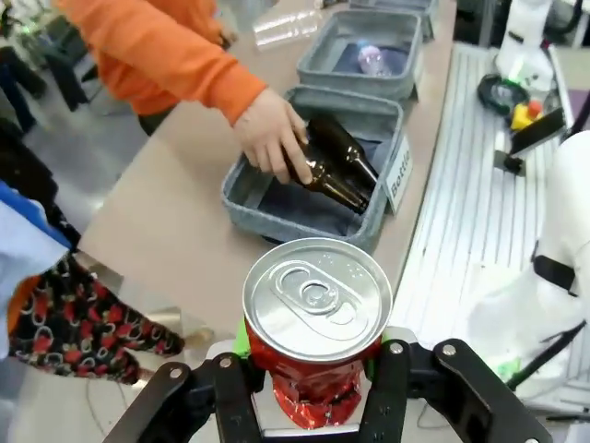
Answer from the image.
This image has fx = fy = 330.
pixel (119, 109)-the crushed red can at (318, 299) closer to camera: crushed red can at (318, 299)
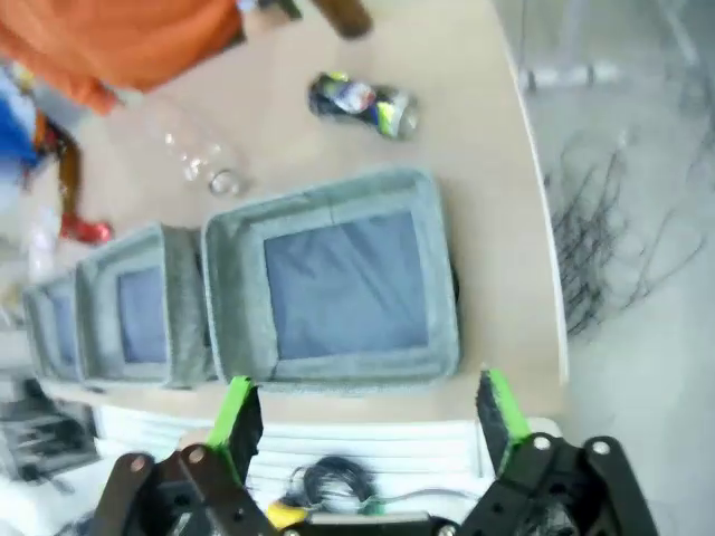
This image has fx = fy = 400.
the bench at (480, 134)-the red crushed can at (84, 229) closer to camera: bench
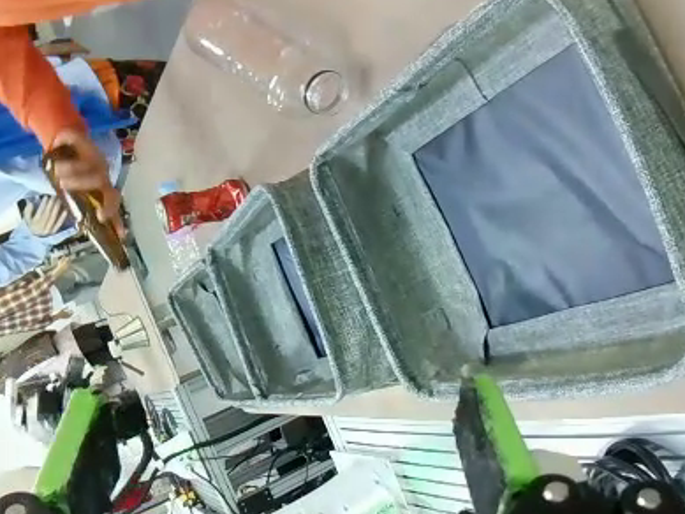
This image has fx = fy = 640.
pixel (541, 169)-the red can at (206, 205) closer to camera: pixel (541, 169)
